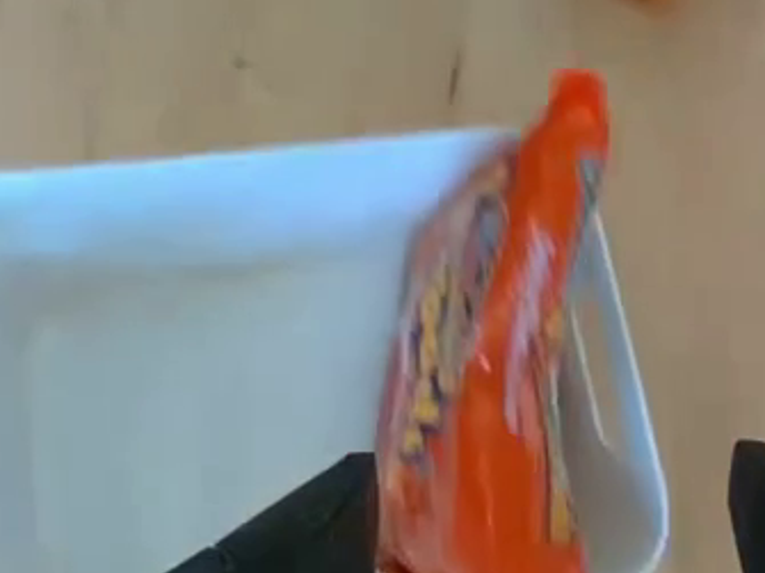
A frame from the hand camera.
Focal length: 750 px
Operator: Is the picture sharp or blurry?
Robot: Quite blurry
Operator: Along the approach vector, what's the offset from the TCP to the white tray located at <156, 416>?
Robot: The approach-axis offset between the TCP and the white tray located at <156, 416> is 137 mm.
Operator: How far should the hand move laterally to line up with the red noodle packet located at <494, 393>?
Robot: Centering the tool tip on the red noodle packet located at <494, 393> calls for a sideways translation of 6 mm left.
Operator: Is the white tray located at <156, 416> right of the gripper or left of it?
Robot: Relative to my fingers, the white tray located at <156, 416> is on my left.
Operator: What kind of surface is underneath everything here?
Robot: It is a light brown surface that looks like wood.
Operator: How far is the red noodle packet located at <494, 393> beyond where the jaws currently end, along the gripper axis?
Robot: Ignoring sideways offset, the red noodle packet located at <494, 393> is ahead of the fingertips along the approach axis by 60 mm.
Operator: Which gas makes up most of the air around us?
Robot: Nitrogen
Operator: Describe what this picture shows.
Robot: A shiny red-orange packet with yellow markings sits at one end of a white container on a light wood-like surface, with dark gripper parts at the bottom and right edges.
